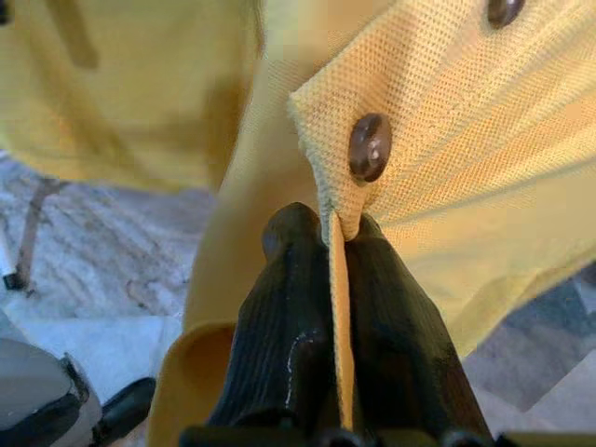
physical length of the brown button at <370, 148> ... 1.2 cm
